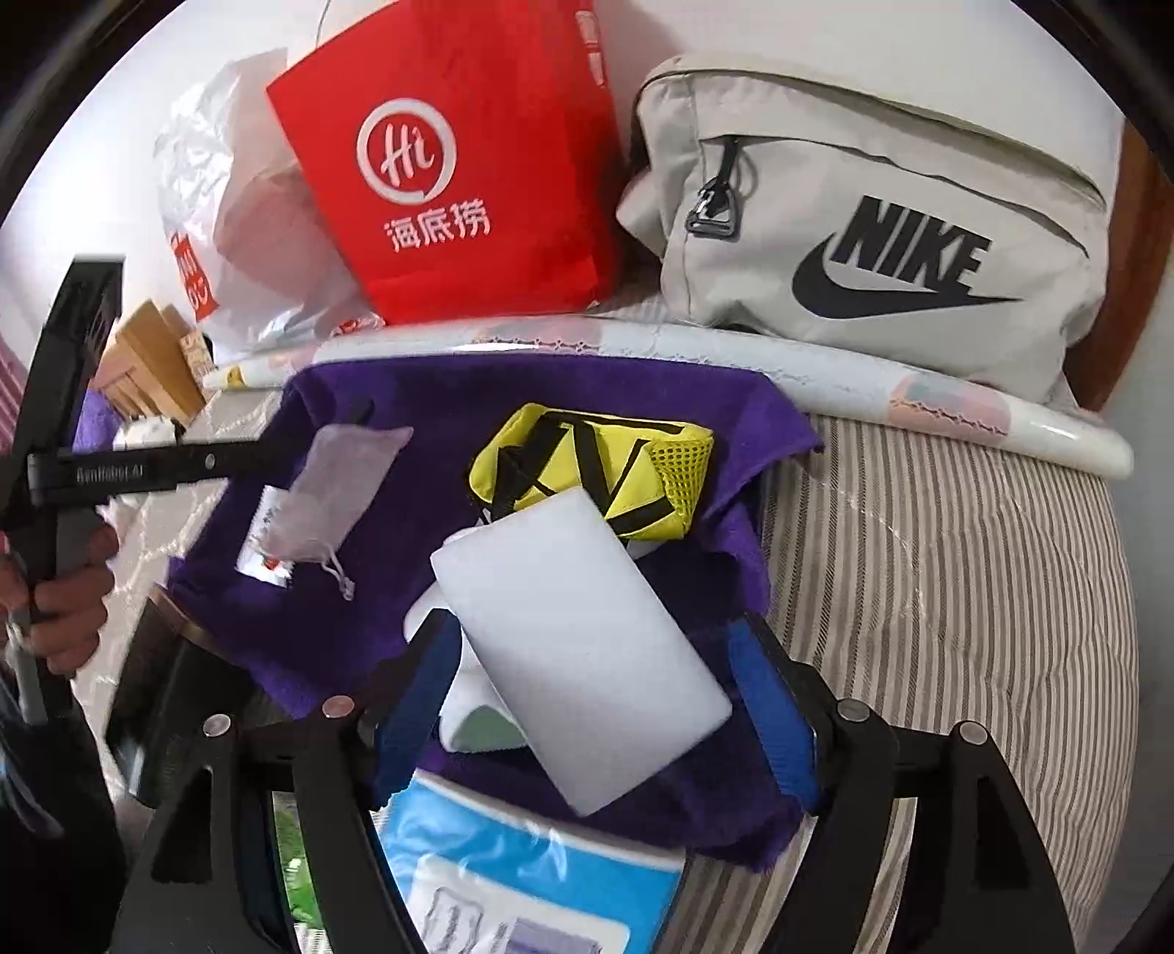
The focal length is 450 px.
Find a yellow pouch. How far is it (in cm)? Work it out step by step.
Pixel: (642, 472)
Opposite edges: (476, 458), (702, 486)
Apparent size = √((702 - 476)² + (486 - 458)²) = 228 px
True size ≈ 10.1 cm
Distance from the camera = focal length · true size / apparent size = 450 · 10.1 / 228 = 19.9 cm
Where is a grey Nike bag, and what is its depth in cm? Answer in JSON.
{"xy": [797, 207], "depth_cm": 18.4}
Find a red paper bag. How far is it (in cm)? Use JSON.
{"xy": [454, 140], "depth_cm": 21.1}
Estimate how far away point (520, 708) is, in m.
0.112
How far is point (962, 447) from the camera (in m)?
0.208
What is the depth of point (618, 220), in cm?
25.9
